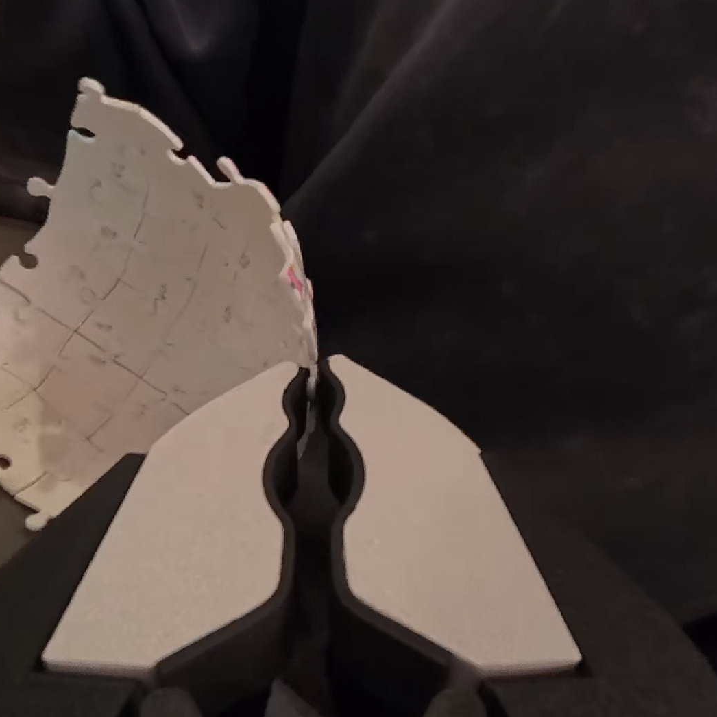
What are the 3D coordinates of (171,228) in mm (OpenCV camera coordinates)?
(-59, -39, 171)

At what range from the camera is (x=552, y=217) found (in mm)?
238

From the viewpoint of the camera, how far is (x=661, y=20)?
212 mm

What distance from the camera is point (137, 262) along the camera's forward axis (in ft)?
0.578

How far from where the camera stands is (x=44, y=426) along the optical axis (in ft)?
0.561

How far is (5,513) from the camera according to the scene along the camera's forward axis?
0.506 feet

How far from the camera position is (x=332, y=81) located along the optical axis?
1.017 ft

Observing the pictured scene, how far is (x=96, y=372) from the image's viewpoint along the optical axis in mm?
179

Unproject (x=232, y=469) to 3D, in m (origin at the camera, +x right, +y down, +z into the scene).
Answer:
(-0.022, 0.019, 0.088)

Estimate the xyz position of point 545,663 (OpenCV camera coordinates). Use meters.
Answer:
(0.021, 0.035, 0.062)

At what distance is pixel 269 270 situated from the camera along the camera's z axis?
16.0 centimetres

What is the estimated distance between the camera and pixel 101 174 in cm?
16.8
